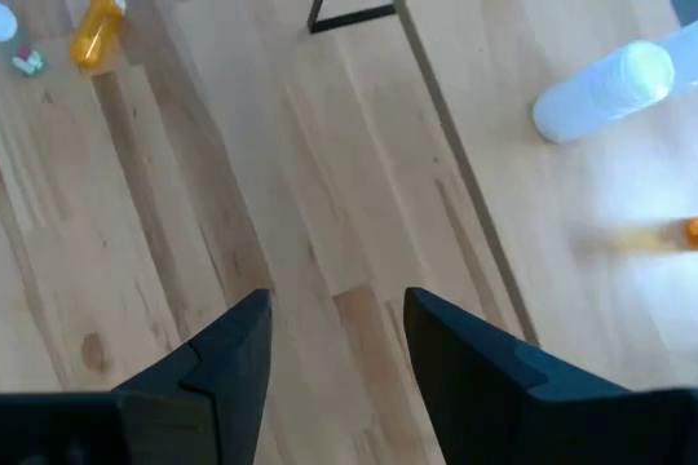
- In the horizontal range covered by the yellow-filled bottle near (97, 30) and the white bottle near (626, 82), is the yellow-filled bottle near (97, 30) at the left or right end?
= left
- Advising a photographer using on-camera flash on two matching objects: which risks being overexposed, the white bottle near (626, 82) or the yellow-filled bottle near (97, 30)?
= the white bottle
- If the yellow-filled bottle near (97, 30) is nudged a bit to the left in the camera view, does the horizontal gap between it and the white bottle near (626, 82) shrink?
= no
- With two side-by-side cameras at this spot, which would have the bigger pixel offset between views: the white bottle near (626, 82) or the yellow-filled bottle near (97, 30)?
= the white bottle
